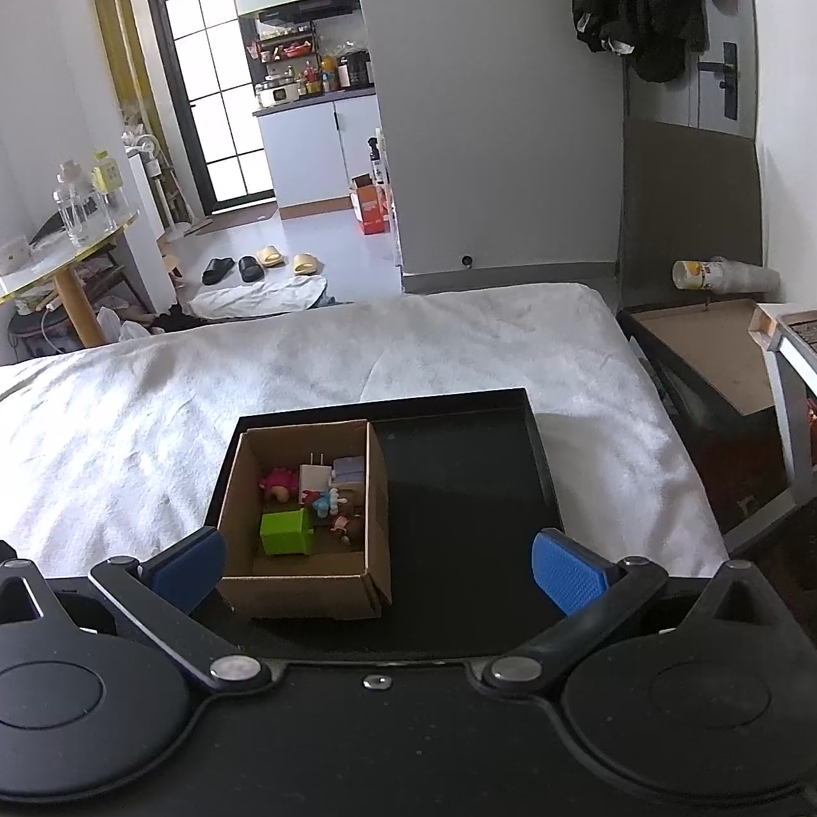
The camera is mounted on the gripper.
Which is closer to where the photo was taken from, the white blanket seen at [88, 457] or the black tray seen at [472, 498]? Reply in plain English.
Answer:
Of the white blanket seen at [88, 457] and the black tray seen at [472, 498], the one in front from the camera's view is the black tray.
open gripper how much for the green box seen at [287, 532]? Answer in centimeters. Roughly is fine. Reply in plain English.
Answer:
For the green box seen at [287, 532], the width is 6 cm.
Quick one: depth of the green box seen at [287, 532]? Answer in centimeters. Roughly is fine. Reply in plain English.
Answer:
The z-distance from the camera to the green box seen at [287, 532] is 47 cm.
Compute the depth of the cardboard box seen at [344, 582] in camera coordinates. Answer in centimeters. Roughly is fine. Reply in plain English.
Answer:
The estimated depth of the cardboard box seen at [344, 582] from the camera is 37 cm.
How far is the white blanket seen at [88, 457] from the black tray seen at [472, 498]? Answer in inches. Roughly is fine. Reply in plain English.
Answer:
As the crow flies, the white blanket seen at [88, 457] to the black tray seen at [472, 498] is 24 in.
